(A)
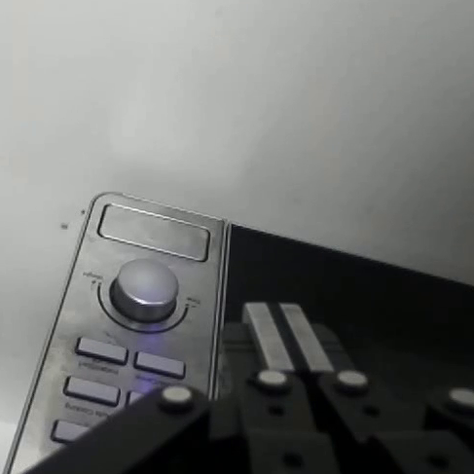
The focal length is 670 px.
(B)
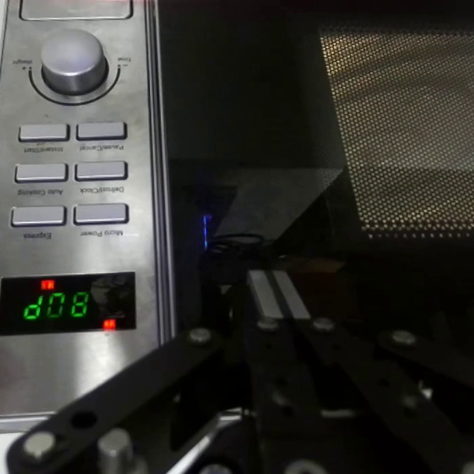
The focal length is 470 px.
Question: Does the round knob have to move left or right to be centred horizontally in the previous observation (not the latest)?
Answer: right

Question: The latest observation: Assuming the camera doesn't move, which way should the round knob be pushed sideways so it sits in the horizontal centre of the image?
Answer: right

